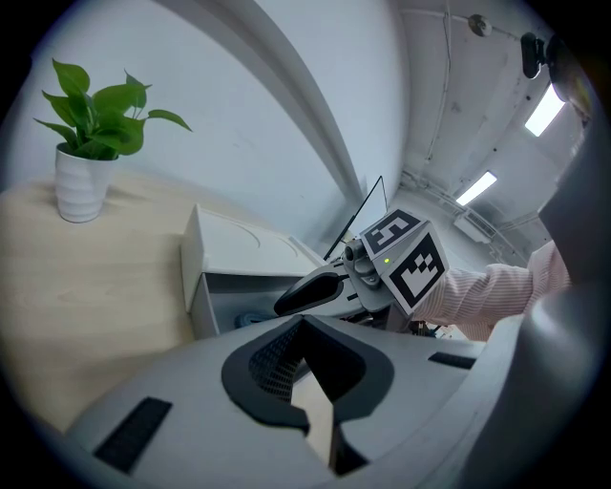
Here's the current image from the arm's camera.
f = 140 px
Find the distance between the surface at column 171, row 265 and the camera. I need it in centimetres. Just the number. 17.0
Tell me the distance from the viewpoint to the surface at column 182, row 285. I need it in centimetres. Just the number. 16.0
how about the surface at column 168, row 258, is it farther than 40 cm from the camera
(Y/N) N.
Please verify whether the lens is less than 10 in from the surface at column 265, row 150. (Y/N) N.
